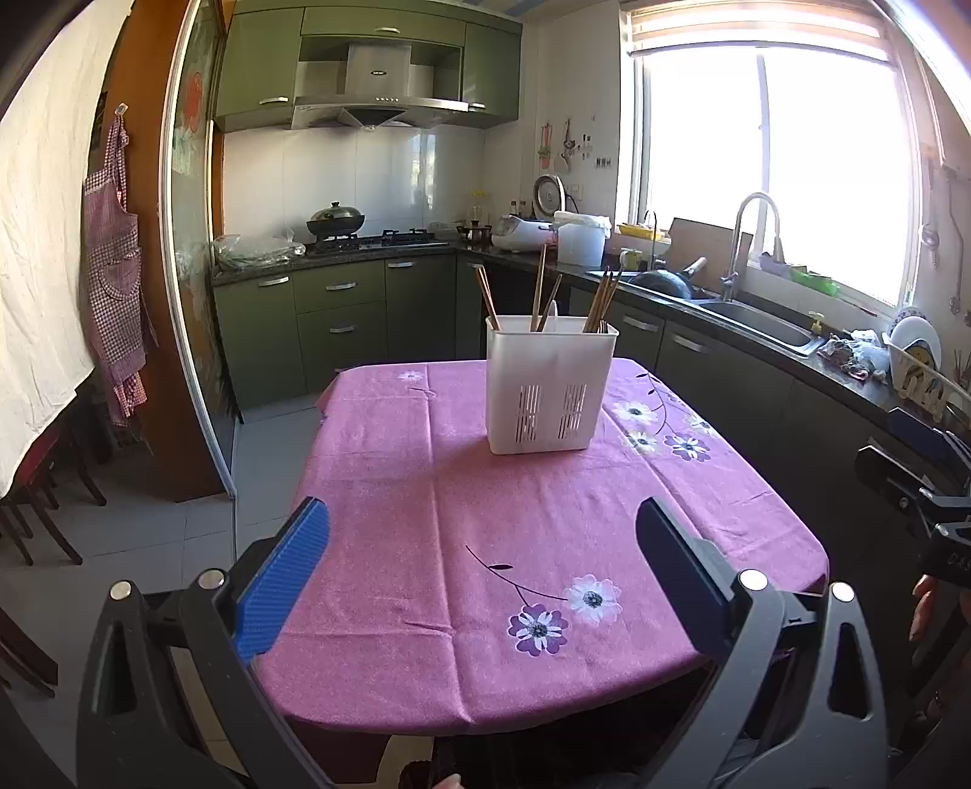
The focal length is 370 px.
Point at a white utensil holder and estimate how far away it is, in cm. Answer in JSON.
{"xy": [544, 379], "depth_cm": 40.5}
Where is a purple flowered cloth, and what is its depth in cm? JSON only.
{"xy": [480, 590], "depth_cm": 28.4}
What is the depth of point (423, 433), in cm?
48.8
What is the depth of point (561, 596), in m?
0.28
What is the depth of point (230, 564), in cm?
97.0
